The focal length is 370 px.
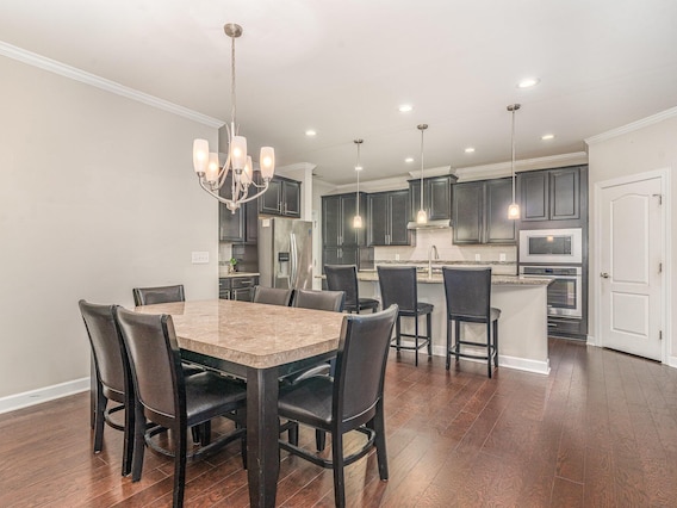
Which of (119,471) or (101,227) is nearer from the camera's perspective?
(119,471)

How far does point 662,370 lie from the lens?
390 cm

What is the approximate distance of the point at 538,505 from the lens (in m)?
1.77

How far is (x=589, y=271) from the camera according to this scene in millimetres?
5036

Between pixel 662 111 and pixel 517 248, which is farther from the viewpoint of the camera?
pixel 517 248

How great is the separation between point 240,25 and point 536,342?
12.3 feet

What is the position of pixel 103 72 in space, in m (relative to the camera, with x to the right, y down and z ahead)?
(-1.96, -1.51, 3.02)

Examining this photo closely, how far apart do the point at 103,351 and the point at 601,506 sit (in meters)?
2.57

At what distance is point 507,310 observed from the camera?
3.91 meters

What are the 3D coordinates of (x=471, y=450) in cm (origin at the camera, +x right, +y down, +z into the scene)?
(79, 117, 226)

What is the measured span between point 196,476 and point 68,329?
1.92m

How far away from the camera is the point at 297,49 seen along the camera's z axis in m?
2.71

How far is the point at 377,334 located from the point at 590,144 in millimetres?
4813

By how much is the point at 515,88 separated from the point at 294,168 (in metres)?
3.62

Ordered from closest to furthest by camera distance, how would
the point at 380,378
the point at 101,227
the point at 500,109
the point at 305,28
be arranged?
the point at 380,378, the point at 305,28, the point at 101,227, the point at 500,109

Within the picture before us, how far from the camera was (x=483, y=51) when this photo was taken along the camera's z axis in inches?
111

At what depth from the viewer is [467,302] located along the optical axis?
12.0 ft

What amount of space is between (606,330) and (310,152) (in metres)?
4.52

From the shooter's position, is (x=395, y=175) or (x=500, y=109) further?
(x=395, y=175)

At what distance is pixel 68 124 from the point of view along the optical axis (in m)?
2.99

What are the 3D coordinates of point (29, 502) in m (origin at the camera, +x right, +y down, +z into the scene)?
(-1.45, 1.16, 1.69)

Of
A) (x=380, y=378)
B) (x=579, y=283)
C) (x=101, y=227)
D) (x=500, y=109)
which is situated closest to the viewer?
(x=380, y=378)

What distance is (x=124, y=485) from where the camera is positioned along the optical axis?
182 cm
